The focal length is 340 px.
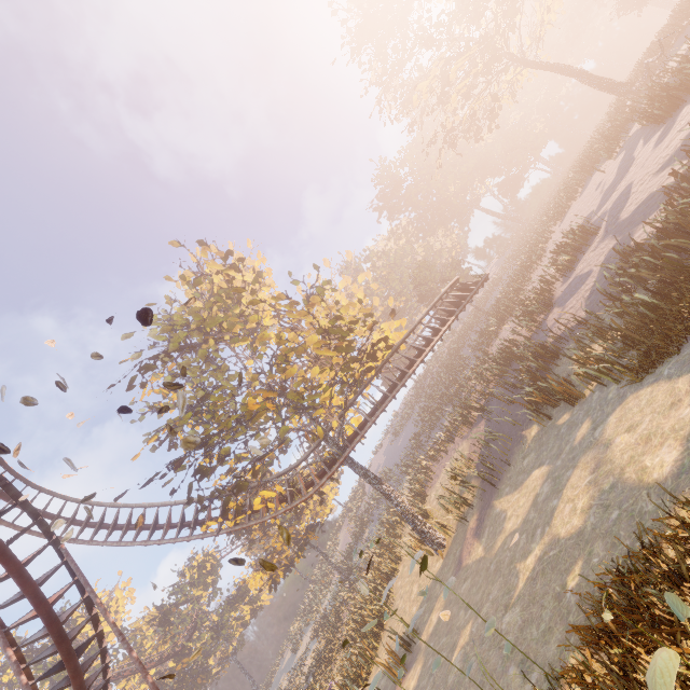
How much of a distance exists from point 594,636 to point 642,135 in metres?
26.7

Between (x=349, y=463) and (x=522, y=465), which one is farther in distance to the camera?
(x=349, y=463)

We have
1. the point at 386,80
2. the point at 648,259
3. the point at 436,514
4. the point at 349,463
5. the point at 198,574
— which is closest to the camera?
the point at 648,259

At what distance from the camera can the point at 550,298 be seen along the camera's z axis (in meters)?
20.3

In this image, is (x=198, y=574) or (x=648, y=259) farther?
(x=198, y=574)

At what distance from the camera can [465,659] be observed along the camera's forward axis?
8.12 meters

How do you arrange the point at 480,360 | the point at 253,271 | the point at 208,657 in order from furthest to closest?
the point at 208,657 → the point at 480,360 → the point at 253,271

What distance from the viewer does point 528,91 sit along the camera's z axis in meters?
69.0

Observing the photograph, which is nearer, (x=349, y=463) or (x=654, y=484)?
(x=654, y=484)

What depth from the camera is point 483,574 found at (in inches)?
414

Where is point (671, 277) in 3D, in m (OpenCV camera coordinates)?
(8.87, -1.83, 9.38)

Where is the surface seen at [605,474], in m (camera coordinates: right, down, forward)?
(5.39, 2.69, 7.15)

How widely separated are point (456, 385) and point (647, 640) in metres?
31.8

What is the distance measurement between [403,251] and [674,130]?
49.7 m

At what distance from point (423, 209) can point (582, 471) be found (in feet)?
219

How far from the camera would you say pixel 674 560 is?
4078mm

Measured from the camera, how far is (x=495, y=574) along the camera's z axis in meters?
9.56

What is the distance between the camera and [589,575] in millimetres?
5621

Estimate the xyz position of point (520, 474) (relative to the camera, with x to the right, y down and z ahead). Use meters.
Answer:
(6.64, 4.92, 13.08)

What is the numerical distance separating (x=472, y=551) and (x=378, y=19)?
40.7 metres

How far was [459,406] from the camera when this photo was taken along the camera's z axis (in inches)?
1006

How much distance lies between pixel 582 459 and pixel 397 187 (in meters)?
67.9

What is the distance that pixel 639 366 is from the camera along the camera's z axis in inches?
330
